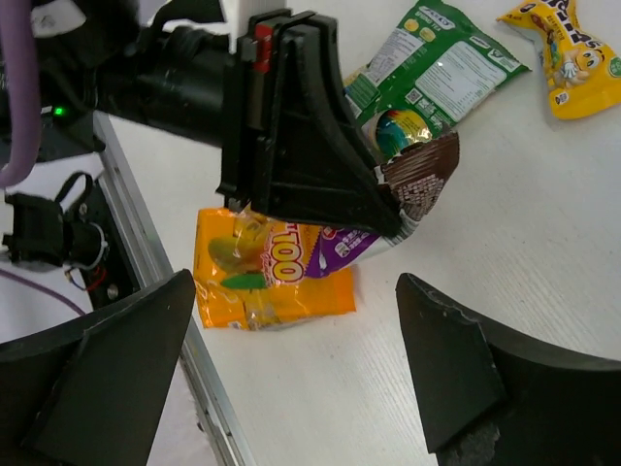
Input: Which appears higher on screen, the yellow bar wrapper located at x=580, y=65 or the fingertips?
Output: The yellow bar wrapper located at x=580, y=65.
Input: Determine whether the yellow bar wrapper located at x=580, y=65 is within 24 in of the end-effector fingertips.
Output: Yes.
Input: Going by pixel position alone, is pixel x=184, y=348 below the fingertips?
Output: Yes.
